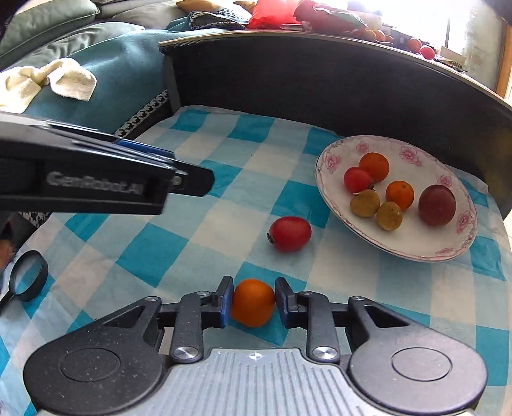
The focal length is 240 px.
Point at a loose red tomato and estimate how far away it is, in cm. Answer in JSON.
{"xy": [290, 234], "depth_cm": 18.4}
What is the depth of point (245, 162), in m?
0.28
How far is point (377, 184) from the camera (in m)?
0.23
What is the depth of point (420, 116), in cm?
22.8
